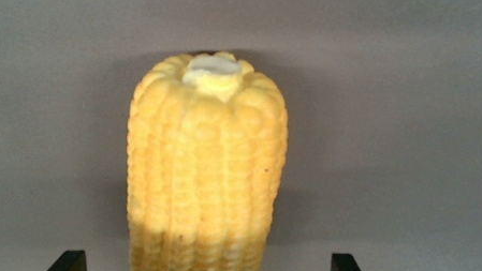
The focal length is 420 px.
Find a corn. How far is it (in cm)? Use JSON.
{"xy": [207, 126], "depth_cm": 11.2}
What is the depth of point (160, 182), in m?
0.12
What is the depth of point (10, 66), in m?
0.15
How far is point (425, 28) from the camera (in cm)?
14.3
